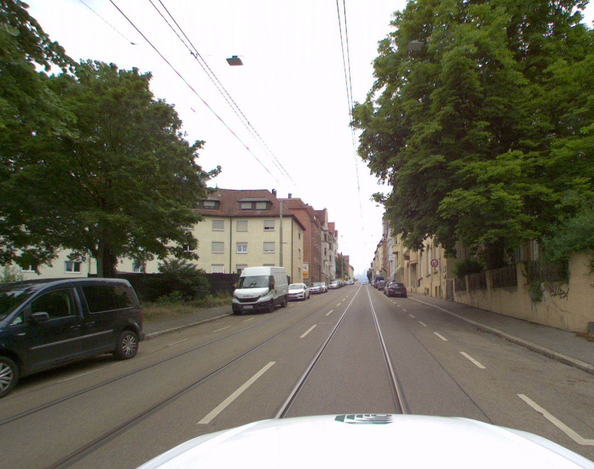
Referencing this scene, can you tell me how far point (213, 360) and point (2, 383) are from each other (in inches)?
114

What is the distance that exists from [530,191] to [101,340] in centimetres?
1239

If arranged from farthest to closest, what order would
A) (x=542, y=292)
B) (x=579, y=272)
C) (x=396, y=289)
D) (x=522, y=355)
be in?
(x=396, y=289) → (x=542, y=292) → (x=579, y=272) → (x=522, y=355)

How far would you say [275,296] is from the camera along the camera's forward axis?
19.9m

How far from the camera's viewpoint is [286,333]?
10.4 m

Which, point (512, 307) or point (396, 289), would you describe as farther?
point (396, 289)

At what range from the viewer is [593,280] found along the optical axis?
26.0 feet

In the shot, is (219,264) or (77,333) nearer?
(77,333)

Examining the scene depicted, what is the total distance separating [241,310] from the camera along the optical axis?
729 inches

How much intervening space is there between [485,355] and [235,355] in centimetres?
529

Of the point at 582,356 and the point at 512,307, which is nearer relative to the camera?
the point at 582,356

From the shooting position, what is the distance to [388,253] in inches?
2805

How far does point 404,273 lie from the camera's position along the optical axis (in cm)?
4728

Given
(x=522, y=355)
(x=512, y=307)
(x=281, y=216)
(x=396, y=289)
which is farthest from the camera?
(x=281, y=216)

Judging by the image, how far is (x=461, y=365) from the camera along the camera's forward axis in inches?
228

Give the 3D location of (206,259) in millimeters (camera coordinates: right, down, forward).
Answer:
(-10927, 3259, 46266)

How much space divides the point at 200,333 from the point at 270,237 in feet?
113

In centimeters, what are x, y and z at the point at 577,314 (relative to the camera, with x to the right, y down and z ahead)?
(759, 206, 813)

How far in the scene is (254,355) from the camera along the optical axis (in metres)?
7.35

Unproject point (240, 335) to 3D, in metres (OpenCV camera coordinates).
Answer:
(-1.59, 2.91, 10.31)

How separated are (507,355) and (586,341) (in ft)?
8.14

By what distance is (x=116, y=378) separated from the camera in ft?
19.7

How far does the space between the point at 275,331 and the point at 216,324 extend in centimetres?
445
